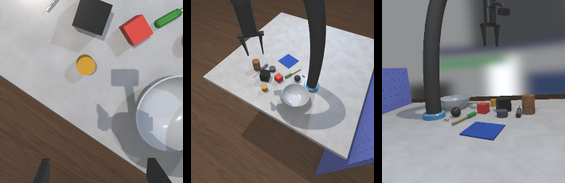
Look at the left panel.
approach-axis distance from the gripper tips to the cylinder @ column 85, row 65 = 24 centimeters.
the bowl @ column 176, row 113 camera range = 41 centimeters.
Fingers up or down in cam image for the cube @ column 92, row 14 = Up.
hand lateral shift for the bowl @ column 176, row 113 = Right 19 centimeters.
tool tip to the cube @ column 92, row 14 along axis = 23 centimeters.
